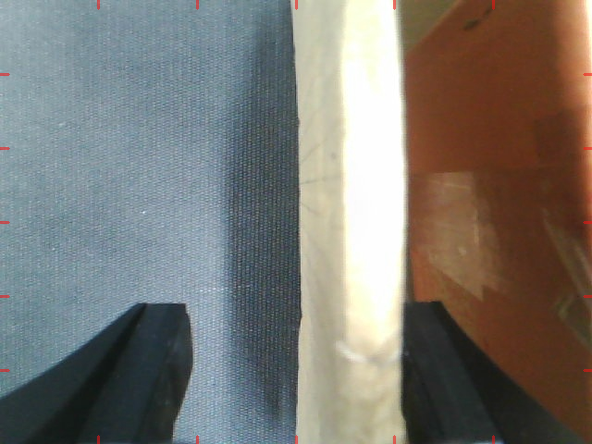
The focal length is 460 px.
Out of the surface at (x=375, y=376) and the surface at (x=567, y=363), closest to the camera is the surface at (x=375, y=376).
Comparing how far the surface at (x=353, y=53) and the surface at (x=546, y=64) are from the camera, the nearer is the surface at (x=353, y=53).
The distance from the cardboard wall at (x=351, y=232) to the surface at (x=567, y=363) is eight centimetres.
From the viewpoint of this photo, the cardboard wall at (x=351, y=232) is eight centimetres away.
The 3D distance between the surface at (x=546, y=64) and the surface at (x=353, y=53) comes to six centimetres.
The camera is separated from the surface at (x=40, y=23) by twenty-three centimetres.
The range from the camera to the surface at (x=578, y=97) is ten centimetres.
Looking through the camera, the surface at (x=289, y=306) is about twenty-five centimetres away.
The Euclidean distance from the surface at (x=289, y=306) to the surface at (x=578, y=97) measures eighteen centimetres.
